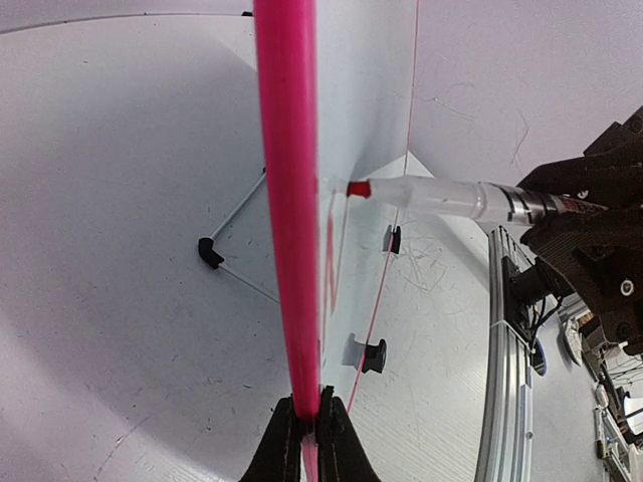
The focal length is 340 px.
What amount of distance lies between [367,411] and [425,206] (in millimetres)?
232

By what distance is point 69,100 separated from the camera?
245mm

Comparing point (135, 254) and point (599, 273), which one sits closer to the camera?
point (599, 273)

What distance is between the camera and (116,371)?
0.543 ft

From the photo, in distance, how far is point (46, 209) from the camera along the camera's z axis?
188mm

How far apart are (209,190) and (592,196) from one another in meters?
0.277

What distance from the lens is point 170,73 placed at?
35.5 cm

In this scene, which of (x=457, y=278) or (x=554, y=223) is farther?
(x=457, y=278)

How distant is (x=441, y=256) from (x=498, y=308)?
14.2cm

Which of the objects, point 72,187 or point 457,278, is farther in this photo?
point 457,278

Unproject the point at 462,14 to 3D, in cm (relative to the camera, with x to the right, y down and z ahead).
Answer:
(28.7, -42.3, 52.1)

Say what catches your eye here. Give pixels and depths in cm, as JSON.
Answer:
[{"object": "marker", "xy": [432, 196], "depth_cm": 7.5}]

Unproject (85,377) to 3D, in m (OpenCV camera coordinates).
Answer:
(-0.128, 0.080, 0.152)

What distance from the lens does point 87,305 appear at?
17.6cm

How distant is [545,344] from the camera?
0.548 metres

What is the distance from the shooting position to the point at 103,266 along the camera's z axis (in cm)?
19.6

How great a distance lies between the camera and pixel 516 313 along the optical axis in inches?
19.81

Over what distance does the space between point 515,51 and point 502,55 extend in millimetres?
28
